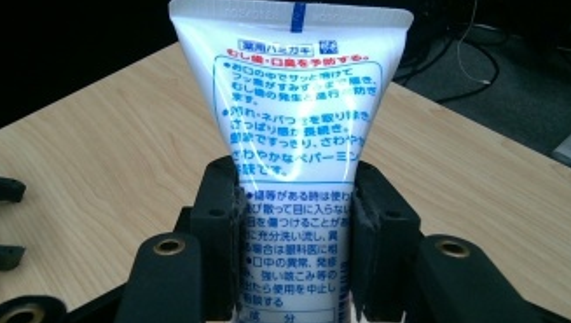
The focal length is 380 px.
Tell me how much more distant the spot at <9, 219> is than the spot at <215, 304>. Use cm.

25.2 cm.

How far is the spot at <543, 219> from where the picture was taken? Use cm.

Maybe 32.5 cm.

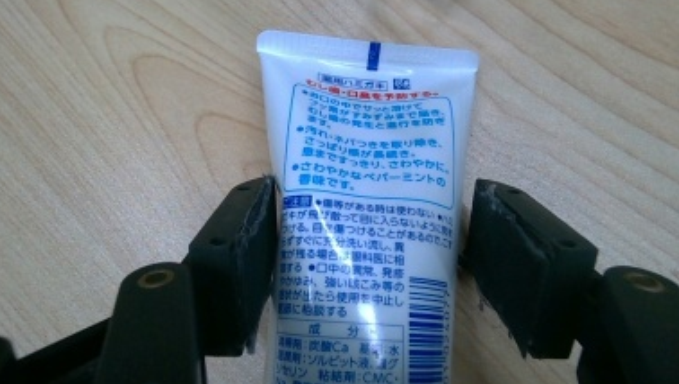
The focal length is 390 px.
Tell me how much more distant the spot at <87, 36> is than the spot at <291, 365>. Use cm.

4.9 cm.

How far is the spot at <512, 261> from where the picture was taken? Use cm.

Maybe 7.5 cm.

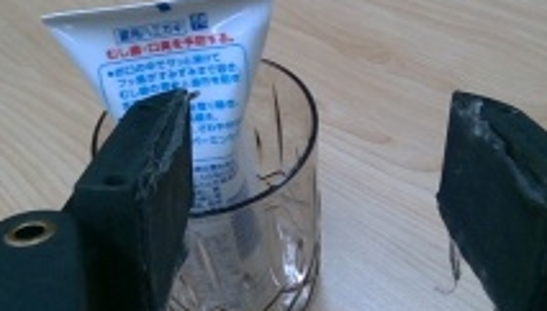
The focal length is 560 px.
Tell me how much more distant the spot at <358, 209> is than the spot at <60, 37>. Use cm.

13.5 cm.

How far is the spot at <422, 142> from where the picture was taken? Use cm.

Maybe 30.8 cm.

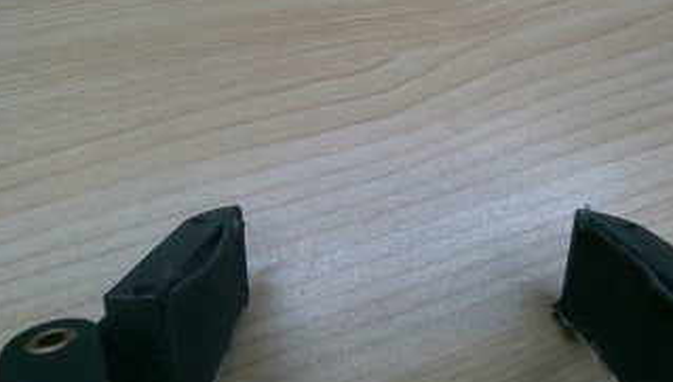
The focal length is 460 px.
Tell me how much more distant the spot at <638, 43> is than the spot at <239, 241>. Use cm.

5.9 cm.

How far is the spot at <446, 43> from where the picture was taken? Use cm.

Maybe 14.8 cm.

